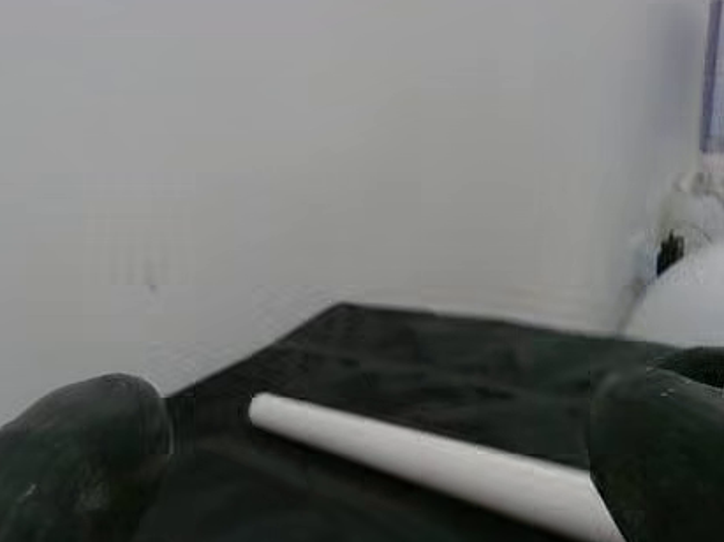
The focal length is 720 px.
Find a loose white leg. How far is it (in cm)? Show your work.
Pixel: (430, 460)
Opposite edges: (438, 490), (455, 440)
Span in the image = sqrt((455 - 438)**2 + (490 - 440)**2) = 53 px
Real span ~ 3.5 cm
Depth = focal length * real span / span in the image = 720 * 3.5 / 53 = 47.5 cm
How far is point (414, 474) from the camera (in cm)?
49.4
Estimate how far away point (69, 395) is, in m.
0.089
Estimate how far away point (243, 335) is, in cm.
71.6
